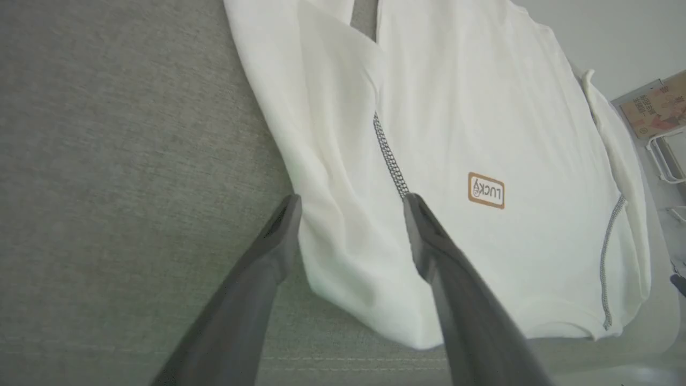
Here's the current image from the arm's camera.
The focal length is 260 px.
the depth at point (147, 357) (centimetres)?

10.4 cm

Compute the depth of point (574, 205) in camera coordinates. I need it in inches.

11.0 in

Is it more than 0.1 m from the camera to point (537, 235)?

yes

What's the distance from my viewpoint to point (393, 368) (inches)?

6.1 in

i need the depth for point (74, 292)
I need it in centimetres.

9.8 cm

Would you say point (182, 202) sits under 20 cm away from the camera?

yes

